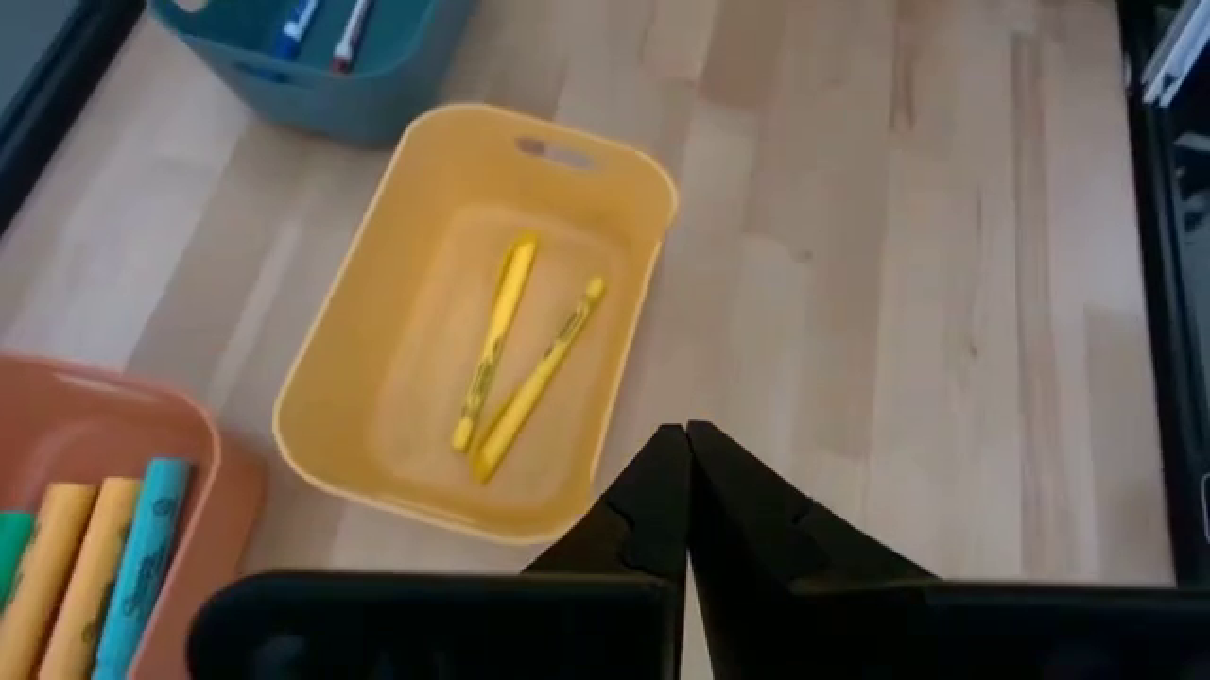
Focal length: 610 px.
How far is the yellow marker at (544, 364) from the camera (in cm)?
36.1
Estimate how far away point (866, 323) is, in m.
0.390
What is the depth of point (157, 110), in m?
0.391
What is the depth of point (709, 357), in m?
0.372
